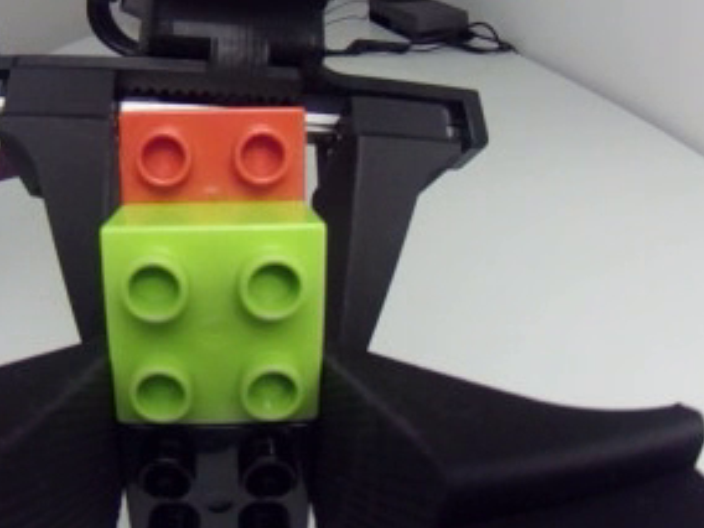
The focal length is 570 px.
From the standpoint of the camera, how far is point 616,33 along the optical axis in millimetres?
712

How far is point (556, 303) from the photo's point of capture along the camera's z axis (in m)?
0.423

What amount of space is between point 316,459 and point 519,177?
54.2 centimetres

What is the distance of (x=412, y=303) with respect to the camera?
0.431 meters

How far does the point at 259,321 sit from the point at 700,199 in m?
0.608

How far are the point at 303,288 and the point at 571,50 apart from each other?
89.2cm

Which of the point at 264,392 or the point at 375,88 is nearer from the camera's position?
the point at 264,392

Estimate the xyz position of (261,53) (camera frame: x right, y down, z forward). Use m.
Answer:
(-0.022, -0.055, 0.138)

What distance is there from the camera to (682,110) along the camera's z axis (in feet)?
2.106

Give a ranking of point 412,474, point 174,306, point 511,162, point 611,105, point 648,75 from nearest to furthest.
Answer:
point 412,474 → point 174,306 → point 511,162 → point 648,75 → point 611,105

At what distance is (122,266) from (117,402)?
0.024m

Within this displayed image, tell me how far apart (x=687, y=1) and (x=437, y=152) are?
647 mm

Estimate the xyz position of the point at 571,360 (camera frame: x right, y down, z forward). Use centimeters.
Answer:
(15.7, 7.0, 37.5)

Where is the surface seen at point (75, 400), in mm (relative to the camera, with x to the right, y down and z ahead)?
(-35, 19, 65)

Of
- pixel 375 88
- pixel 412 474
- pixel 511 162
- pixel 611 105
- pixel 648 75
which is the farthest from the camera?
pixel 611 105

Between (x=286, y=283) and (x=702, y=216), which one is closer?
(x=286, y=283)

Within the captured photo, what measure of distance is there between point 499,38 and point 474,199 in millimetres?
598

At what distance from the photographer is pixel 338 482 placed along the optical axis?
0.079 m

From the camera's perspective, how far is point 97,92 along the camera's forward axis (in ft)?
0.418

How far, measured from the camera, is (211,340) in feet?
0.270

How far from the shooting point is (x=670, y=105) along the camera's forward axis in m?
0.661

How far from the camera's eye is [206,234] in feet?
0.257
